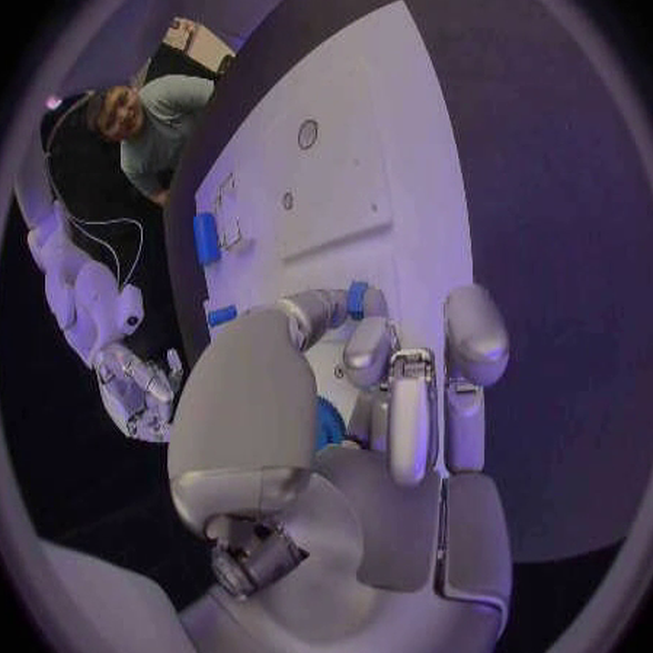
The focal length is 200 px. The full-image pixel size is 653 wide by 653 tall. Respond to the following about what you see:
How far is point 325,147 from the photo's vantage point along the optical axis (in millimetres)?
138

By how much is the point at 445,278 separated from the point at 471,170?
61 mm

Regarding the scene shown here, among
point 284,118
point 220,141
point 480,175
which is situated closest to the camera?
point 480,175

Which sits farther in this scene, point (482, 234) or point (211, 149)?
point (211, 149)

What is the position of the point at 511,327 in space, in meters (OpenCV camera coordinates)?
(0.123, 0.000, 0.099)

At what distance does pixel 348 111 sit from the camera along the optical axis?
0.121m

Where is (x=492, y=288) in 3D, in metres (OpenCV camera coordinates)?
(0.107, -0.020, 0.102)

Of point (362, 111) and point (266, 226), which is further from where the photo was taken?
point (266, 226)

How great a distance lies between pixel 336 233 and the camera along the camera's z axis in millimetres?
148

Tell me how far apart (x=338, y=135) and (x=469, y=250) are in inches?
4.61

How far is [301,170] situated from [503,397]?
8.61 inches

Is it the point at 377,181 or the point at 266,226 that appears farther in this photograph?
the point at 266,226

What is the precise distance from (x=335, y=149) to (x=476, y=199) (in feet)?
0.348

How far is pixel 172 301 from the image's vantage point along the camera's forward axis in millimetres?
576

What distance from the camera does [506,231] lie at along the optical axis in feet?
0.292

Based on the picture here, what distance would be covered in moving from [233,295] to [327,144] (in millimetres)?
201

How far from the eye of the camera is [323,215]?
152 millimetres

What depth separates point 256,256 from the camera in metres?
0.218

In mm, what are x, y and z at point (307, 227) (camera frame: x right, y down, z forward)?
(-16, -67, 162)

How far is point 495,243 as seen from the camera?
0.312 ft

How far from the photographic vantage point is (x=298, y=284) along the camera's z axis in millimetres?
187

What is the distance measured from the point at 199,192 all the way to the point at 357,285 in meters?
0.335

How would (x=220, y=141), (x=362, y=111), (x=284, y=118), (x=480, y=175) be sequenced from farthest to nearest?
(x=220, y=141) > (x=284, y=118) > (x=362, y=111) > (x=480, y=175)
